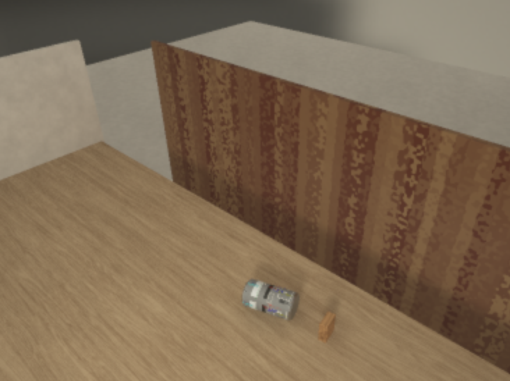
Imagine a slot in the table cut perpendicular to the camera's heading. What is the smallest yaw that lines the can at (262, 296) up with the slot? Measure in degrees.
25°
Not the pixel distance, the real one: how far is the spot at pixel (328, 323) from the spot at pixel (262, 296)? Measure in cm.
15.9 centimetres
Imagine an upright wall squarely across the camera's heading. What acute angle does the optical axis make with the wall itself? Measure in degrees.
57°
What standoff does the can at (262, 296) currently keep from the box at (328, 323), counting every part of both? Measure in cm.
7.2 centimetres
